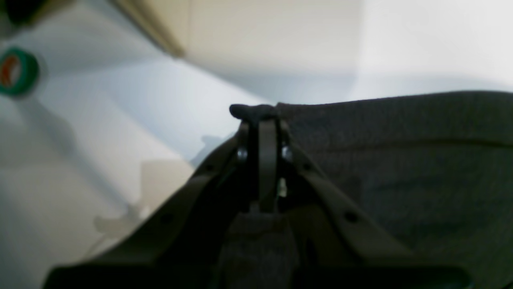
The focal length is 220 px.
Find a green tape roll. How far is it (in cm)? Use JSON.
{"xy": [16, 71], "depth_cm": 22.3}
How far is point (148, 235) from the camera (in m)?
0.06
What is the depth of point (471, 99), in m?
0.18
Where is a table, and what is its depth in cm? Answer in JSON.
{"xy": [120, 132], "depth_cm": 21.9}
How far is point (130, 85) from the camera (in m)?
0.22
